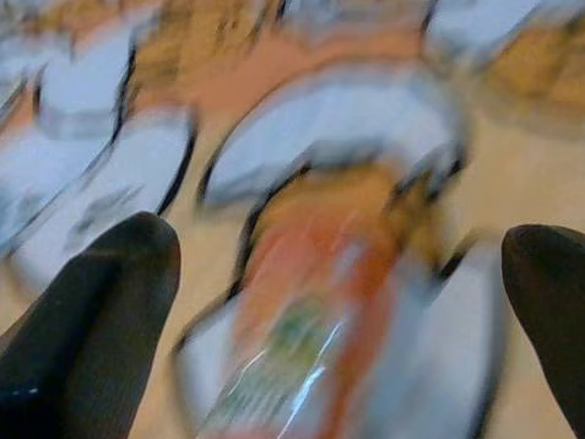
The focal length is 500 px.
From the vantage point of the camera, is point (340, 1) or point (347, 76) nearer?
point (347, 76)

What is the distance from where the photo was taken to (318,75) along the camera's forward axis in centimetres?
32.1

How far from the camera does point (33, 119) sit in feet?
1.29

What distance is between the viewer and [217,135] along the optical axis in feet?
1.00

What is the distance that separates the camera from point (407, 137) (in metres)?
0.26

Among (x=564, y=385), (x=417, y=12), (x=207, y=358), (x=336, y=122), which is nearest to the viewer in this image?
(x=564, y=385)

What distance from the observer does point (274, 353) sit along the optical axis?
0.610ft

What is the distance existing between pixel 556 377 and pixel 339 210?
5.89 inches

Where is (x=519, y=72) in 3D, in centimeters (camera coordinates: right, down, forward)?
(12.4, -8.0, 26.6)

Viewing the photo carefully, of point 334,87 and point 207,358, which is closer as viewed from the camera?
point 207,358

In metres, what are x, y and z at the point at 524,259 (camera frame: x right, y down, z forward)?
(0.044, 0.008, 0.095)

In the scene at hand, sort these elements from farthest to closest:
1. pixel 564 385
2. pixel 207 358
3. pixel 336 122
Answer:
pixel 336 122, pixel 207 358, pixel 564 385

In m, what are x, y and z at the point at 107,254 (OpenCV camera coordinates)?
(-0.029, 0.005, 0.079)

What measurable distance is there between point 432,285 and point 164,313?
122 mm

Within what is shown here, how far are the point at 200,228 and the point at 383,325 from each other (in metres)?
0.11

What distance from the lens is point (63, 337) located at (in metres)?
0.06

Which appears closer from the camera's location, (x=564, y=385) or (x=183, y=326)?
(x=564, y=385)

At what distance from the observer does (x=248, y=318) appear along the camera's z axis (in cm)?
20.2

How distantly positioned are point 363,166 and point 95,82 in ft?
0.89

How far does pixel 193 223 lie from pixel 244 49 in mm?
182

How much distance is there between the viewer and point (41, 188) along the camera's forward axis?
31.7cm

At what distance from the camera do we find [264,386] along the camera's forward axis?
17.7cm

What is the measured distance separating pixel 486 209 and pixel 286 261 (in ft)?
0.29
